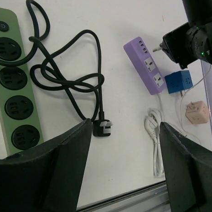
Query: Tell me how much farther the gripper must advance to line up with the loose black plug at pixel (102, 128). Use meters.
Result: approx. 0.110 m
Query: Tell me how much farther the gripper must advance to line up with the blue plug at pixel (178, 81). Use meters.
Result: approx. 0.313 m
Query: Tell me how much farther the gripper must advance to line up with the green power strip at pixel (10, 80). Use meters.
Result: approx. 0.107 m
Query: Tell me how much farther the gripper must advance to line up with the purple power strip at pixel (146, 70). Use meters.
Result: approx. 0.283 m
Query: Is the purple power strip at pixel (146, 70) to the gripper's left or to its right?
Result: right
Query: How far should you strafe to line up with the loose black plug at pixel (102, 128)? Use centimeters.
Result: 5.7 cm to the left
